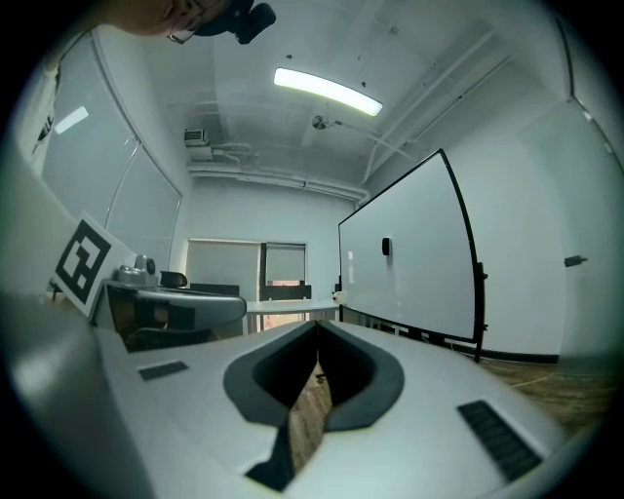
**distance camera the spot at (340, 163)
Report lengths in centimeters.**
~281.4 cm.

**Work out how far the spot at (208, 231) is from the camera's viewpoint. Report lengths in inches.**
~86.2 in.

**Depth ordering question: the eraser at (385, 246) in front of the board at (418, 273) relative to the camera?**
No.

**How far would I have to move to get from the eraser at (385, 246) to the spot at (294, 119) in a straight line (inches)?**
~94.3 in.

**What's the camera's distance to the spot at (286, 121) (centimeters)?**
~190.9 cm.

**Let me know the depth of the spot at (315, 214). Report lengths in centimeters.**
~283.3 cm.

